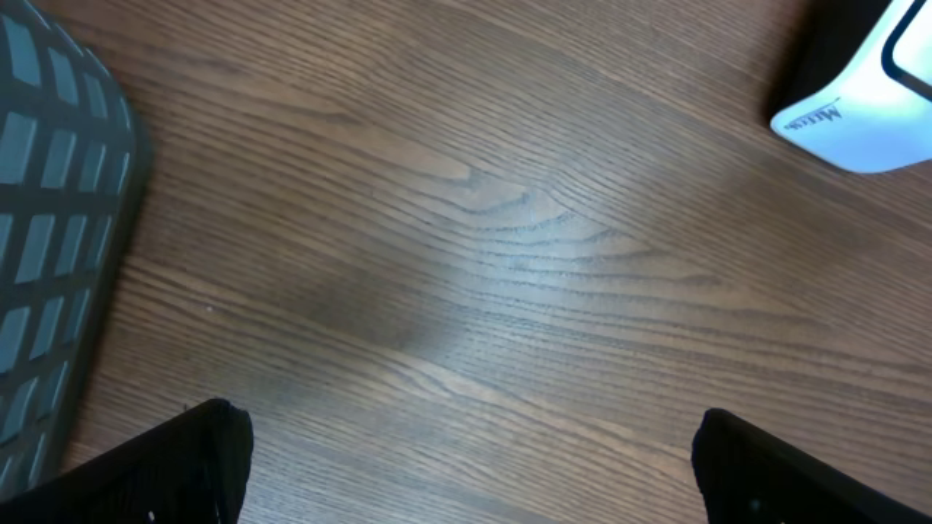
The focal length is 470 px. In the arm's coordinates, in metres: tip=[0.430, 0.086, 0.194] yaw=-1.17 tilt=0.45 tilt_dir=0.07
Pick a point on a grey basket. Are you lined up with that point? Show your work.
Grey basket: at (76, 153)
Spot straight below the gripper: (416, 307)
Offset right in the picture ≈ -0.138 m
Offset up in the picture ≈ 0.072 m
Picture right, in the arm's axes = (cos(yaw), sin(yaw)) = (cos(-1.17), sin(-1.17)) = (0.390, -0.921)
Picture up, in the arm's axes = (-sin(yaw), cos(yaw)) = (0.921, 0.390)
Move = offset right × picture right + offset up × picture up = -0.138 × (0.390, -0.921) + 0.072 × (0.921, 0.390) = (0.012, 0.155) m
Target = tip + move = (0.430, 0.086) + (0.012, 0.155) = (0.442, 0.241) m
Distance to move = √(0.012² + 0.155²) = 0.155 m
Lined up (within 0.02 m)? 0.155 ≥ 0.02, so no
